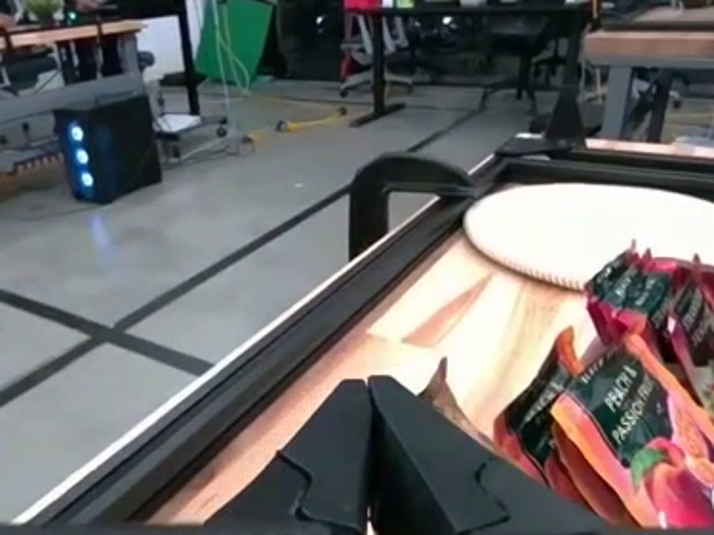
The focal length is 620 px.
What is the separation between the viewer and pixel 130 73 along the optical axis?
11.412 ft

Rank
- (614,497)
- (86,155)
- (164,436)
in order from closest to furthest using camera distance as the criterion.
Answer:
(614,497) → (164,436) → (86,155)

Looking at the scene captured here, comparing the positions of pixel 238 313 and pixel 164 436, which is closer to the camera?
pixel 164 436

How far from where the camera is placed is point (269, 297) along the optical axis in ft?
7.254

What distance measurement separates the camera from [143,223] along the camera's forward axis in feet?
9.687

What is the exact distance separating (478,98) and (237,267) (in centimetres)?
305.2

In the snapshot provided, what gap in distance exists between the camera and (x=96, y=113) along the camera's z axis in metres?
3.058

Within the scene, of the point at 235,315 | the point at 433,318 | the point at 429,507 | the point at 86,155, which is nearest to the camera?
the point at 429,507

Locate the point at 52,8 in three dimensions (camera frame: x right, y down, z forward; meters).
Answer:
(-1.588, -1.347, 3.161)

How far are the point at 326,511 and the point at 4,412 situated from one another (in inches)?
74.00

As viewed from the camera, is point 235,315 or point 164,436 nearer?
point 164,436

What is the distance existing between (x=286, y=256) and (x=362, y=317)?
220.6 centimetres

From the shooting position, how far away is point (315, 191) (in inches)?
129.32

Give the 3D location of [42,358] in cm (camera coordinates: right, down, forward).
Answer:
(-99.3, 28.8, 186.5)

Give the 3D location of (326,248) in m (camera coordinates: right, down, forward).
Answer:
(-0.133, -0.077, 2.589)

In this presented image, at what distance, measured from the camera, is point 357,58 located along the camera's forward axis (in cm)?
510.0

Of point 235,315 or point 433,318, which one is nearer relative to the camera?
point 433,318

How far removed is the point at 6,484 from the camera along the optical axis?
4.500ft

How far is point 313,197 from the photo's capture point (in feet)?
10.467

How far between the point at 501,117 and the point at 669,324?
14.528ft

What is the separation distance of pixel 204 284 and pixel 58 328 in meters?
0.546

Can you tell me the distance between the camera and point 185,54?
178.48 inches

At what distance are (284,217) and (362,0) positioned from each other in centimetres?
210.9
